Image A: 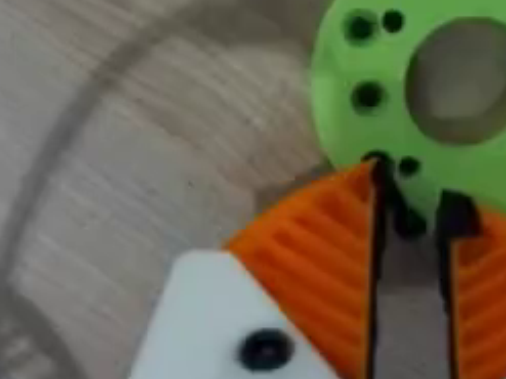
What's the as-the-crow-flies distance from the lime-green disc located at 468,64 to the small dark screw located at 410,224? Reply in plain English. Between the lime-green disc located at 468,64 and the small dark screw located at 410,224, the distance is 5.1 cm.
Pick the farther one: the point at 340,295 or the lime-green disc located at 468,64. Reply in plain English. Of the pair the point at 340,295 and the lime-green disc located at 468,64, the one farther out is the lime-green disc located at 468,64.
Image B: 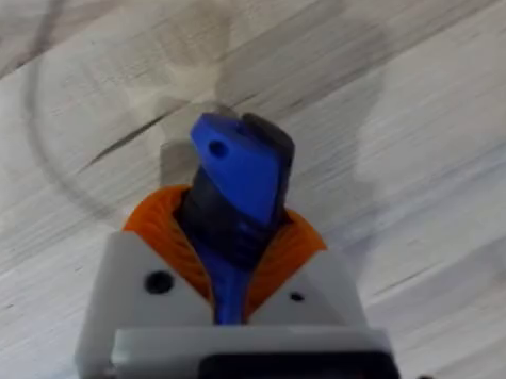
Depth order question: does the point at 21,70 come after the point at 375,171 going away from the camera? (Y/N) N
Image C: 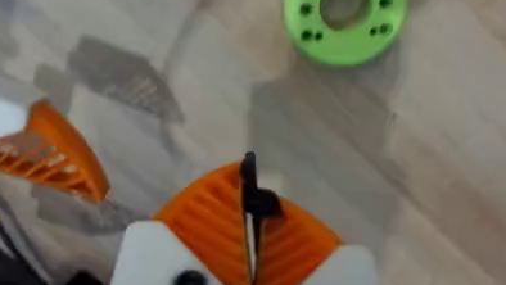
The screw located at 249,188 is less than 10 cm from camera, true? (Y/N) N
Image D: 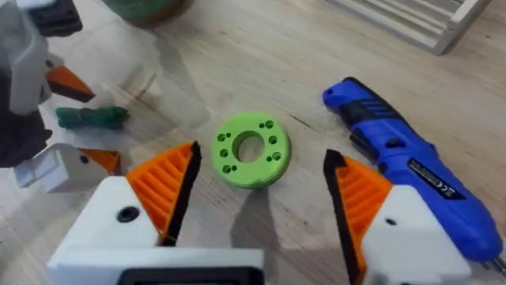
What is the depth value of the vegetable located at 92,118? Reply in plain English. Relative to the camera, the vegetable located at 92,118 sits at a depth of 37.9 cm.
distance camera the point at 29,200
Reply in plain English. The depth of the point at 29,200 is 38.6 cm.
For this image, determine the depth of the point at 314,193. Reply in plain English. The camera is separated from the point at 314,193 by 30.9 cm.
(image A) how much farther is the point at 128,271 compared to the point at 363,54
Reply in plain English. Along the optical axis, the point at 128,271 is offset behind the point at 363,54 by 3.8 cm.
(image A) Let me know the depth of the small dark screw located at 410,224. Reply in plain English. In camera coordinates, the small dark screw located at 410,224 has a depth of 20.0 cm.
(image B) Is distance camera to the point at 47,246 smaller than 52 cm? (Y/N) Y
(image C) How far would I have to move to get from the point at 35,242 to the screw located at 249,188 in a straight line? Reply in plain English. The 3D distance between the point at 35,242 and the screw located at 249,188 comes to 34.8 cm.
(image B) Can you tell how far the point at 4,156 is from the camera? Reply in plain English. Judging by eye, the point at 4,156 is 20.7 cm from the camera.
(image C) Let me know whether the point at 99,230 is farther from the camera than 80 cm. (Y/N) N
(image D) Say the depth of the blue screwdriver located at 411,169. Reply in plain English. The blue screwdriver located at 411,169 sits 25.5 cm from the camera.
